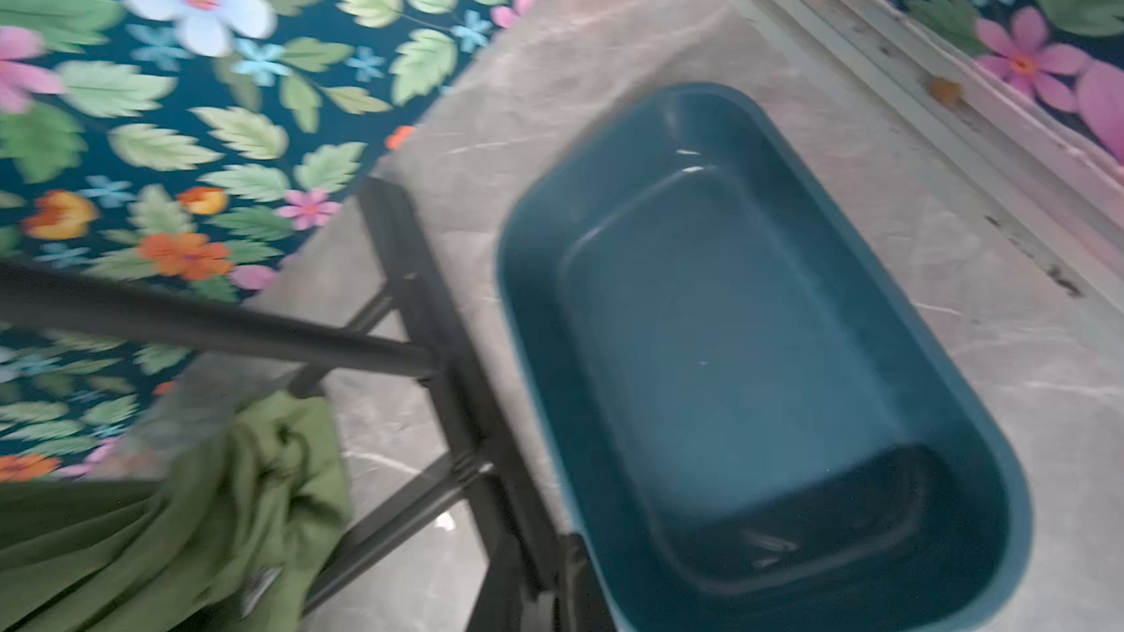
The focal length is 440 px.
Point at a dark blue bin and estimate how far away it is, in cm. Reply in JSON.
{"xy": [795, 484], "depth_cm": 22.3}
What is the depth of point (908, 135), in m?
0.234
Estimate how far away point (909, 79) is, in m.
0.243
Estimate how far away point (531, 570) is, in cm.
25.8
